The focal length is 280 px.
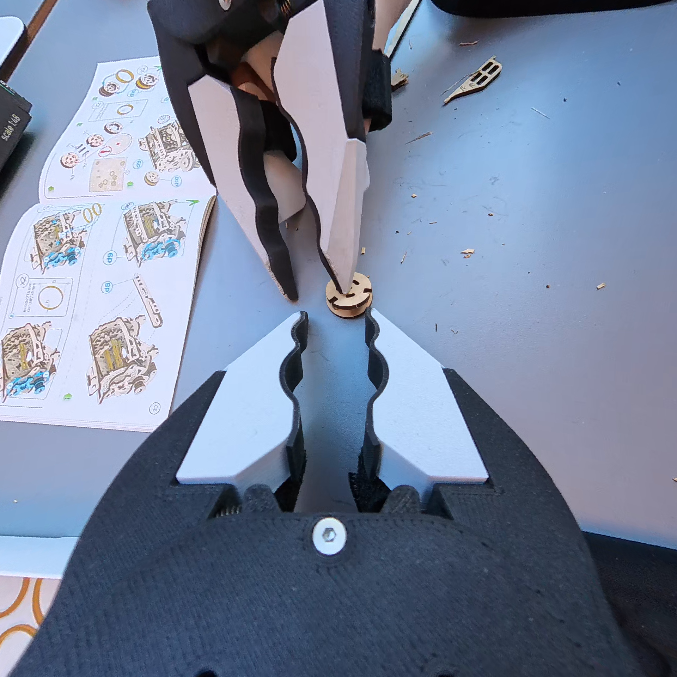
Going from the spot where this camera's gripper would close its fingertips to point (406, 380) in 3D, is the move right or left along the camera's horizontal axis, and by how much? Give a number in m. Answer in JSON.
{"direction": "right", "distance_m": 0.022}

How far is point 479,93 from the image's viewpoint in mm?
190

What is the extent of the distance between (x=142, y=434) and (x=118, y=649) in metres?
0.137

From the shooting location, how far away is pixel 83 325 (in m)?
0.176

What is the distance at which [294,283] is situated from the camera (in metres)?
0.161

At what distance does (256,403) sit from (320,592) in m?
0.048

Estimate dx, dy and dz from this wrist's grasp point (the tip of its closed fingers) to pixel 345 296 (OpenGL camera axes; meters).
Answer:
(0.004, 0.008, 0.000)

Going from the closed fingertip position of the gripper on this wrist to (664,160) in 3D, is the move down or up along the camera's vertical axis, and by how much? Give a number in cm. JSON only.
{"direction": "up", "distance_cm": 8.5}

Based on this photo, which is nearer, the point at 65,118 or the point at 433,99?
the point at 433,99

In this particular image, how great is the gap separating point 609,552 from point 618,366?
0.256 feet

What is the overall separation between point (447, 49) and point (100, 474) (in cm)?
35.1

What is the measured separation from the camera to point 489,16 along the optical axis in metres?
0.208

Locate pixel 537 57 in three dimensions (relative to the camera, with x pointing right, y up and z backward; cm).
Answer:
(13.5, 19.0, -19.2)

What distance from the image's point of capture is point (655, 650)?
0.090 m

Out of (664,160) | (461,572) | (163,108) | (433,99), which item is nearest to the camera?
(461,572)

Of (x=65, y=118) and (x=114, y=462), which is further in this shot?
(x=65, y=118)

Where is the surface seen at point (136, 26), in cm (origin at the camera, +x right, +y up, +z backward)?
(-18.9, 29.3, -26.6)

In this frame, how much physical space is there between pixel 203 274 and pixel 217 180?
5.9 centimetres

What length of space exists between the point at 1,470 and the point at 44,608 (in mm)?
76

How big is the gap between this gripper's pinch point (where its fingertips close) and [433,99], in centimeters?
16.8

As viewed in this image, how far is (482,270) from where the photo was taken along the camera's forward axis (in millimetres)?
155

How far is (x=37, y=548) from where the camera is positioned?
128 mm

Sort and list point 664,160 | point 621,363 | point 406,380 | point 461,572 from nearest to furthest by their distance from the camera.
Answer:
point 461,572 < point 406,380 < point 621,363 < point 664,160

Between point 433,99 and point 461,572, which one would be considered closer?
point 461,572

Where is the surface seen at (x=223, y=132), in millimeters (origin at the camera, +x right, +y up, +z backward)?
(-52, 93, -127)

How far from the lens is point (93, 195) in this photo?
206 mm

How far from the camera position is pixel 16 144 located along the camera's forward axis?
8.80 inches
